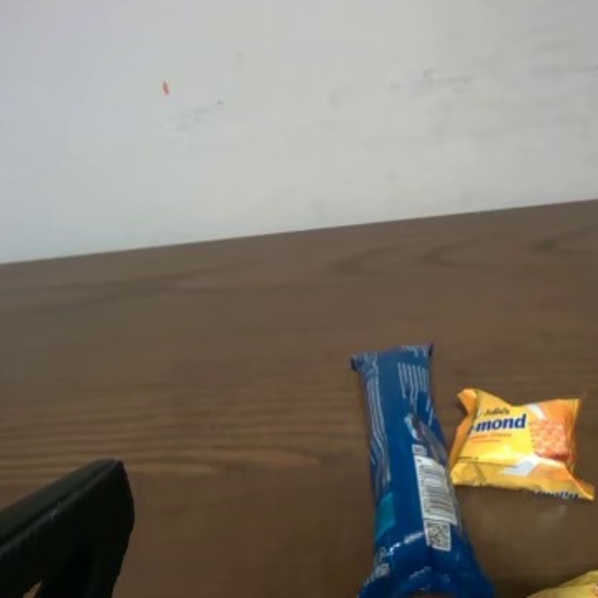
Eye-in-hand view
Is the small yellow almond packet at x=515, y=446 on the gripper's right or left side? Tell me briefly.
Going by the photo, right.
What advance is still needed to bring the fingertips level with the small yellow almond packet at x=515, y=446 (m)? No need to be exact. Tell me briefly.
0.15 m or so.
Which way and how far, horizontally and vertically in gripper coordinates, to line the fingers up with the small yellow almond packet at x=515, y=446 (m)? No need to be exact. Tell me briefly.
Shift 0.07 m to the right and 0.12 m down.
